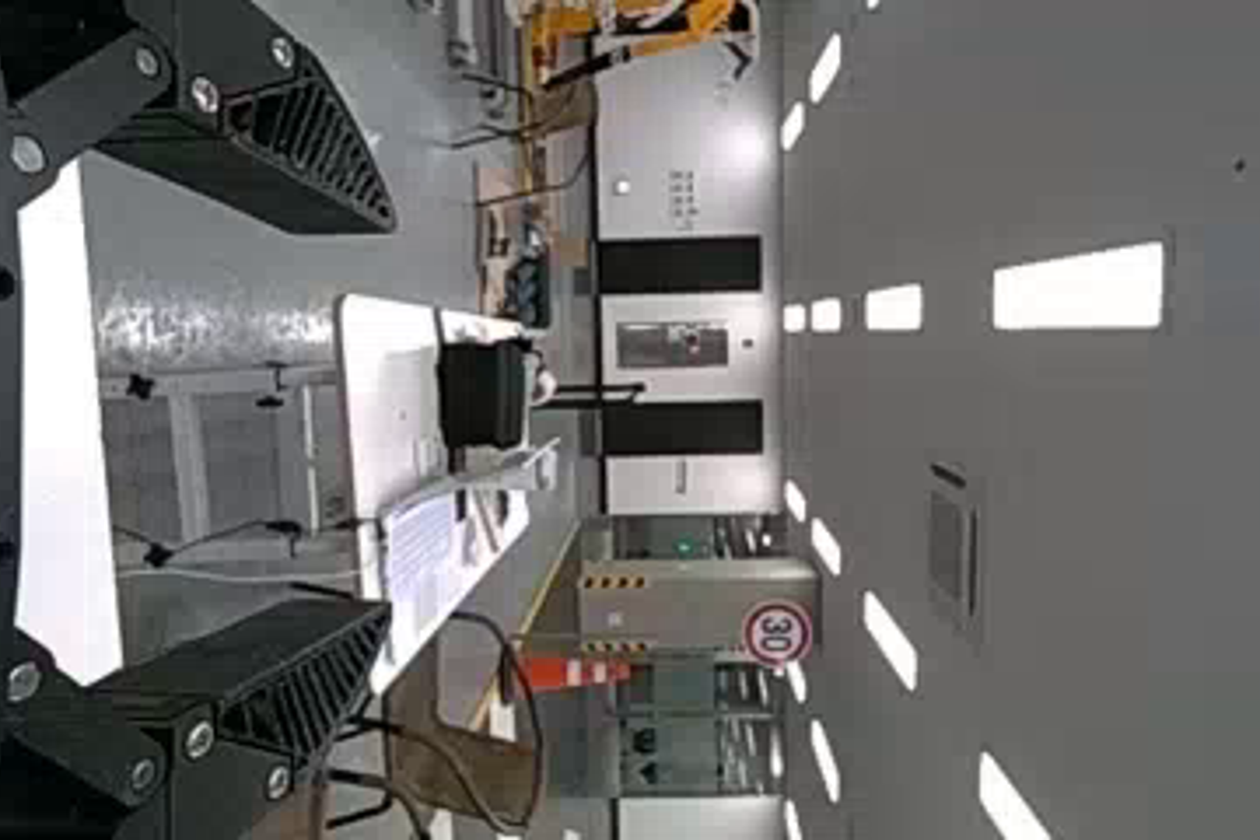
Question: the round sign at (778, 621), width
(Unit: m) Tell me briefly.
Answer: The round sign at (778, 621) is roughly 0.463 meters across.

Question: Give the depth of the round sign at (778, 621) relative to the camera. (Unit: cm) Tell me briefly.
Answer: The z-distance from the camera to the round sign at (778, 621) is 522.6 centimeters.

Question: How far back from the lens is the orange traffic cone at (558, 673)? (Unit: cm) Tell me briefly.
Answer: From the viewpoint of this photo, the orange traffic cone at (558, 673) is 482.0 centimeters away.

